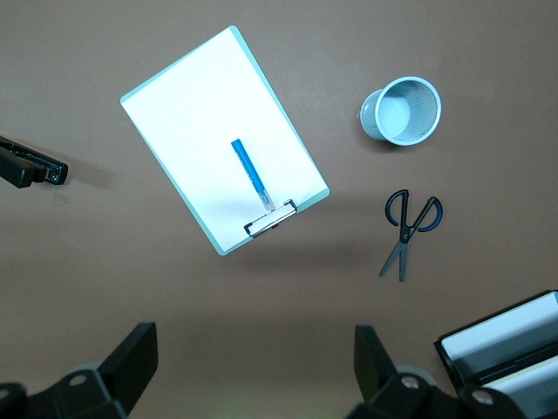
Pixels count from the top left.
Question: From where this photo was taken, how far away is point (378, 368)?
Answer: 0.115 meters

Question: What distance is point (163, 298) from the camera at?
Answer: 0.612 meters

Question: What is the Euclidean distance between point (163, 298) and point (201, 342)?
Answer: 0.111 meters

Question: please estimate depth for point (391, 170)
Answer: 0.565 meters

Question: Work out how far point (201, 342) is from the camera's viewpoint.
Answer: 0.629 meters

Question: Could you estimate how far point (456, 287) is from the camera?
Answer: 0.604 meters

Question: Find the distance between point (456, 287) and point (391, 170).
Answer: 0.247 meters

